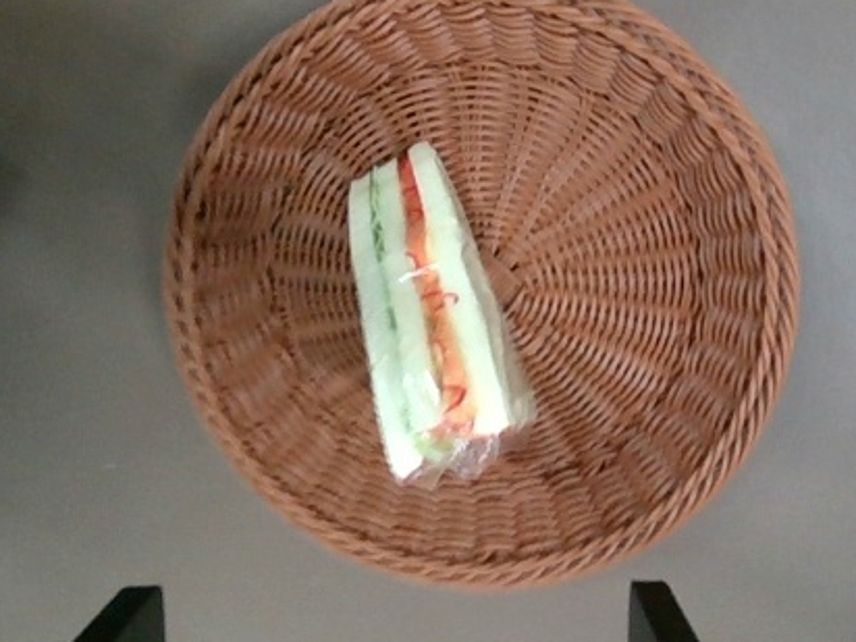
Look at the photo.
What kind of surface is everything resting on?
A plain grey surface
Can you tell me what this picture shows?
A sandwich in clear plastic wrap lies in a round reddish-brown wicker basket on a grey surface, with two dark gripper tips at the bottom edge.
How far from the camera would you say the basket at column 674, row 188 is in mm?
approximately 400 mm
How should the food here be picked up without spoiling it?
Grip it gently across its sides, since soft bread and filling squash easily.
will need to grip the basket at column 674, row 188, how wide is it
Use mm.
approximately 289 mm
